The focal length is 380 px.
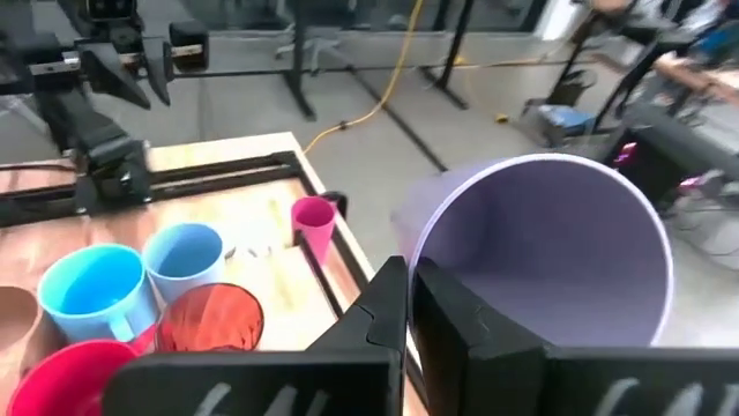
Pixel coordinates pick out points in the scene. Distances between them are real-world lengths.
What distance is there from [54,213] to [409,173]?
2.060m

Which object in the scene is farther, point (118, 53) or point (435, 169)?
point (435, 169)

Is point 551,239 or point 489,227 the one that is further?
point 489,227

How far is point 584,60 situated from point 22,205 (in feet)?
15.908

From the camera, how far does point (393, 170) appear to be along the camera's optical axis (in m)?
2.544

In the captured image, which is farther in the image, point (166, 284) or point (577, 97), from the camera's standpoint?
point (577, 97)

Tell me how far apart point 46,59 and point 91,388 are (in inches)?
13.17

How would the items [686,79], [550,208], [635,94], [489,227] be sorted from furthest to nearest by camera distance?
[635,94] → [686,79] → [489,227] → [550,208]

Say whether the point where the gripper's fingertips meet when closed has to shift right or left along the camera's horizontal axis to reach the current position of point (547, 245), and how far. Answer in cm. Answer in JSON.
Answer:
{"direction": "right", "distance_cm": 5.5}

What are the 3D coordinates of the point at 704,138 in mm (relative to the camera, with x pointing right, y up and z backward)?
(2140, 462, -2418)

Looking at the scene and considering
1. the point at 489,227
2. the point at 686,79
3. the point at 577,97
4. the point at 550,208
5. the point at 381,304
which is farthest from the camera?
the point at 577,97

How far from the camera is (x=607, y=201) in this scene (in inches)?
4.45

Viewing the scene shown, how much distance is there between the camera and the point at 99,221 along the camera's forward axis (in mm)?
696

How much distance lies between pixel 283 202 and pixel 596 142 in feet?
11.077

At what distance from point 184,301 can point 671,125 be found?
122.91 inches

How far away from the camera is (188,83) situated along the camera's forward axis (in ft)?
9.500

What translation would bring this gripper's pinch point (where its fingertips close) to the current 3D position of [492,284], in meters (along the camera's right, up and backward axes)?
(0.040, -0.014, -0.053)

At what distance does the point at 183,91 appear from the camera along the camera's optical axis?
2794 mm

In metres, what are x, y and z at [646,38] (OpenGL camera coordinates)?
(1.864, 1.179, -2.566)

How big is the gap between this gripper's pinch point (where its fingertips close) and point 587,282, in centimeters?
6.4

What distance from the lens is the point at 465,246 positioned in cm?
17.8

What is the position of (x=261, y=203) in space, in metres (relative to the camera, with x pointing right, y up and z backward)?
(-0.251, 0.011, -0.816)

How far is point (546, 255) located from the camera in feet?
0.472

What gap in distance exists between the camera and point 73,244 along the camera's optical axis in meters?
0.651

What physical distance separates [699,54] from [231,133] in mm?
3158

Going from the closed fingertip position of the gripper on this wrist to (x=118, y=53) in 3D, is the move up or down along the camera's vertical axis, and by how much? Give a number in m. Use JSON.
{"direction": "up", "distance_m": 0.190}

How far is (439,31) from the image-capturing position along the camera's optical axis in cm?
466.3
